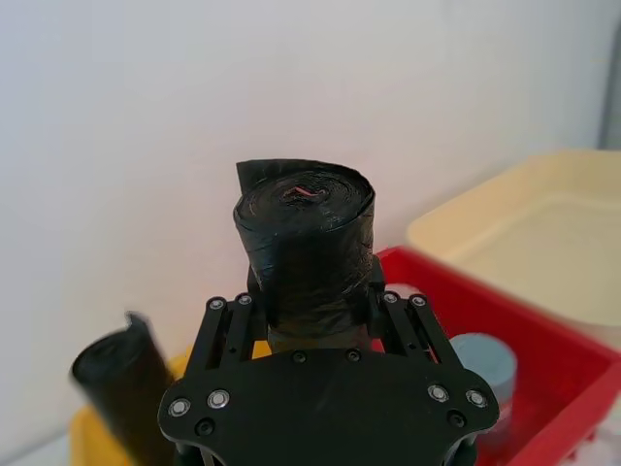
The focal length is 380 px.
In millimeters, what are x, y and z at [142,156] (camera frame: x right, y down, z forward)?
(-147, -61, 329)

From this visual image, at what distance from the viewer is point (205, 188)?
0.36 meters

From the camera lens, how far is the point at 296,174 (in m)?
0.15

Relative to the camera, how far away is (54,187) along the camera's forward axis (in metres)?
0.30

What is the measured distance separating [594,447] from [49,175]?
44.6 centimetres

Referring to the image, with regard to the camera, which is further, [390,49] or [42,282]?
[390,49]

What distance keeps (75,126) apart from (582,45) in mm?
672

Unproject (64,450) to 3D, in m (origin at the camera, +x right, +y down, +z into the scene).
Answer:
(-0.218, 0.197, 0.334)

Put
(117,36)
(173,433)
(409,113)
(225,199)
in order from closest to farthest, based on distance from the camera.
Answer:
(173,433), (117,36), (225,199), (409,113)

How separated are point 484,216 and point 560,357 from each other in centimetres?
25.9

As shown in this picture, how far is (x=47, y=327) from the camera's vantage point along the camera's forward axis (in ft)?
1.11

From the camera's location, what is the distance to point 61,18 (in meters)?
0.27

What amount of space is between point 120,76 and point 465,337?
0.33 meters

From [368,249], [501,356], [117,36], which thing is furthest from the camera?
[117,36]

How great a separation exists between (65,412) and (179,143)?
28.4 cm

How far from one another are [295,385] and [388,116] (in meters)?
0.39

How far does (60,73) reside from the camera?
0.926 ft

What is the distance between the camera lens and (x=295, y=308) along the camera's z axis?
0.14m

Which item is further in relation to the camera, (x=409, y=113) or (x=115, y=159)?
(x=409, y=113)

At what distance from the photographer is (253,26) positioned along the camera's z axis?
33.6 centimetres

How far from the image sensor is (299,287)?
0.459 ft

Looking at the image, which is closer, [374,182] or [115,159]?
[115,159]

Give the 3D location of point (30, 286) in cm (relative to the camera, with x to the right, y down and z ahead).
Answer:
(-23.8, 5.0, 31.9)
